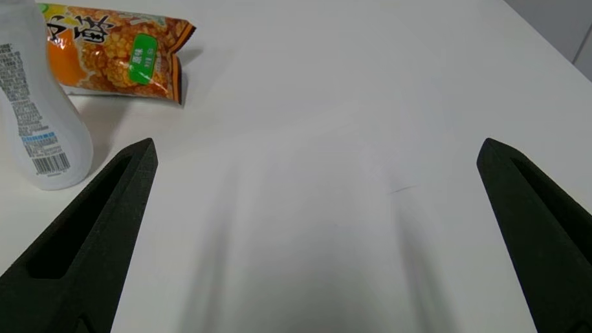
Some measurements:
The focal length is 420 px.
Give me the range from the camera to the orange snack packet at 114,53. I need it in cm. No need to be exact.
33 centimeters
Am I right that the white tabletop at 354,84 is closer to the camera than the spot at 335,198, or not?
no
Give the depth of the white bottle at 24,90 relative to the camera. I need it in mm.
229 millimeters
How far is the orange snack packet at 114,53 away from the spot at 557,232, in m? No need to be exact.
0.33 meters
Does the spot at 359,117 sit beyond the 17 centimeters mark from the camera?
yes
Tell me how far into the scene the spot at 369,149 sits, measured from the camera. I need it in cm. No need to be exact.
33 centimeters
